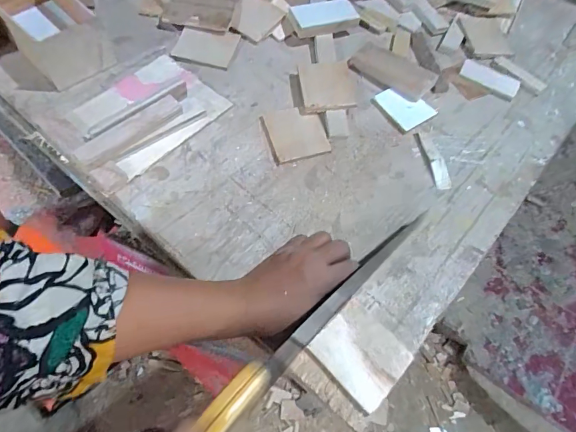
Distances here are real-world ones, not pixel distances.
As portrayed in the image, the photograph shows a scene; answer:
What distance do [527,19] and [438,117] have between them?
12.57 inches

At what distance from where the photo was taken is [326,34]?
61.0cm

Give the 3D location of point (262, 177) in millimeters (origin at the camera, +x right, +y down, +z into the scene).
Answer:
(-32, -48, 486)

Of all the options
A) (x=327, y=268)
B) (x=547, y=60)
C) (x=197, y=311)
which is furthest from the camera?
(x=547, y=60)

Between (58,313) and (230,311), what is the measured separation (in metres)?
0.135

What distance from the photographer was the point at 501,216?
490 mm

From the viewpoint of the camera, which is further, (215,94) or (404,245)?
(215,94)

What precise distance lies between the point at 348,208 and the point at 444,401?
0.794 meters

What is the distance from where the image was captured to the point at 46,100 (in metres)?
0.512

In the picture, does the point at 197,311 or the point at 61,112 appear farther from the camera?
the point at 61,112

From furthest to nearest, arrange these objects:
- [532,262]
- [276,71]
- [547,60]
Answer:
[532,262] → [547,60] → [276,71]

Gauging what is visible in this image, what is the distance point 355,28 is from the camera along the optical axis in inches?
24.20

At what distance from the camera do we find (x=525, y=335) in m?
1.008

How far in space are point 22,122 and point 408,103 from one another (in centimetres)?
51.9

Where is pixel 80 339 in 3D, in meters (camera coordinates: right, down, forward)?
(-0.150, 0.089, 0.283)

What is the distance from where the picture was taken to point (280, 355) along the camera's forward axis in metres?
0.387

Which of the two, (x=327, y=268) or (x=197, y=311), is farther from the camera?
(x=327, y=268)

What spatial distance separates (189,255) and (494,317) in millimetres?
907

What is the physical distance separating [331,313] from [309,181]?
0.554 ft

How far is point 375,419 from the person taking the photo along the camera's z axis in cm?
98.0

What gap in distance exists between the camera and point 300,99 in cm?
55.1

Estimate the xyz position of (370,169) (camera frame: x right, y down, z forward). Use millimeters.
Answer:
(106, -60, 506)

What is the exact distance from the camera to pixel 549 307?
1052 mm
